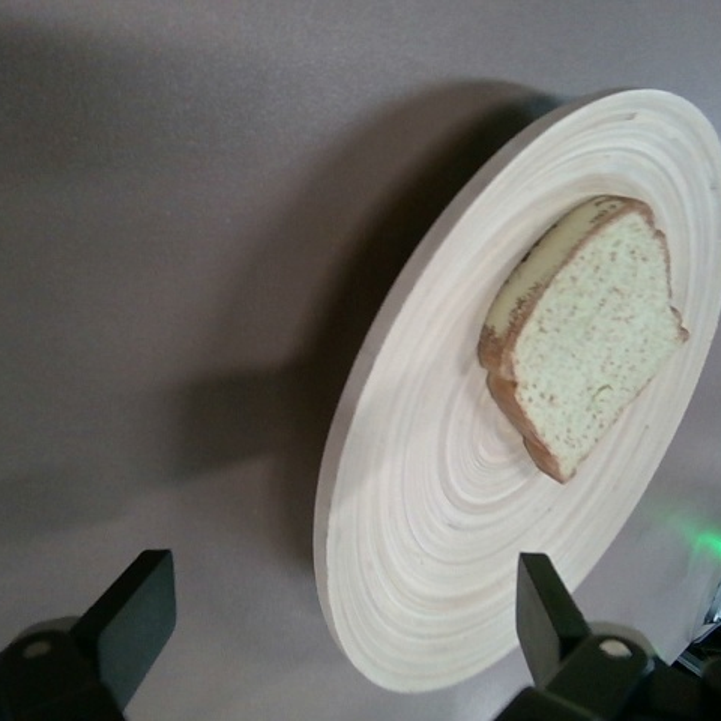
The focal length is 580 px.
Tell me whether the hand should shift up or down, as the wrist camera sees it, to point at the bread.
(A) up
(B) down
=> A
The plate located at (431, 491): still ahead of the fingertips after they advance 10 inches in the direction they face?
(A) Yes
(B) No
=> B
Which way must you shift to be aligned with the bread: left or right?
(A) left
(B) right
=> B
